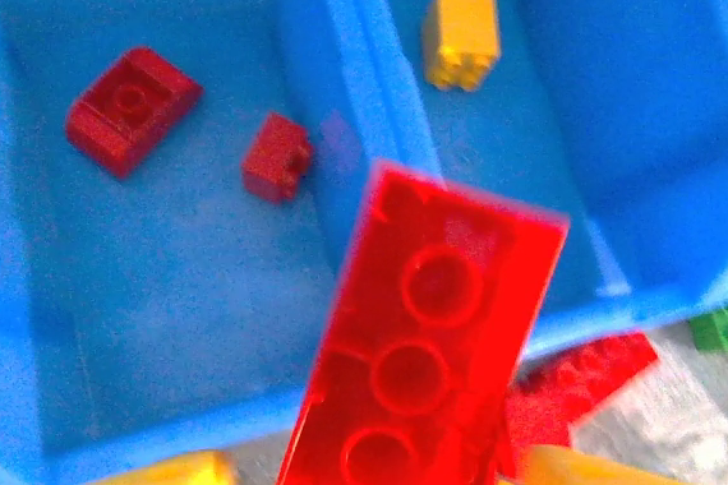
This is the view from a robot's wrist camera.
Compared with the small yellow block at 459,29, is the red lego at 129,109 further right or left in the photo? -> Left
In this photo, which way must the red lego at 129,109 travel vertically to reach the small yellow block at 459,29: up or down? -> Up
